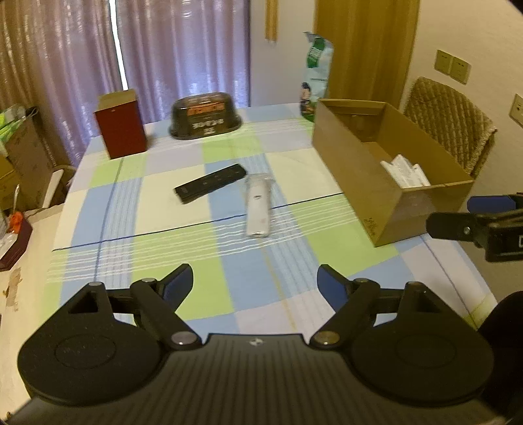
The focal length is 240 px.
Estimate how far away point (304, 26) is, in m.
0.673
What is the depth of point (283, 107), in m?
0.778
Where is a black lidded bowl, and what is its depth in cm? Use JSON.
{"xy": [205, 116], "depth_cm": 60.1}
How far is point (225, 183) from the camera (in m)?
0.488
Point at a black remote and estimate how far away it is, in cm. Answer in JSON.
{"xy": [210, 183], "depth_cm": 47.6}
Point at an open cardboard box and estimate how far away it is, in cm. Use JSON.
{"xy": [354, 170], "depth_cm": 41.6}
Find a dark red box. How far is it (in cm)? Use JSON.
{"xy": [120, 126], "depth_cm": 50.6}
